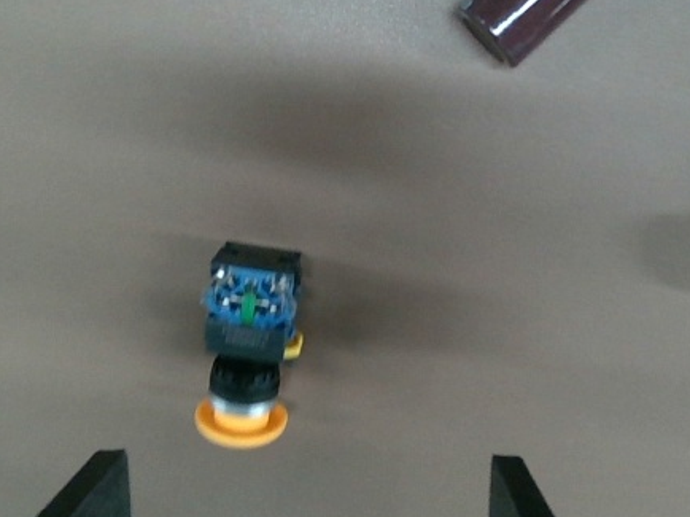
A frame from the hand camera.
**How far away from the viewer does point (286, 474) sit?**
0.302 m

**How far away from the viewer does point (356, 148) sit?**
0.245 m

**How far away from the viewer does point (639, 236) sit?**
0.254 m

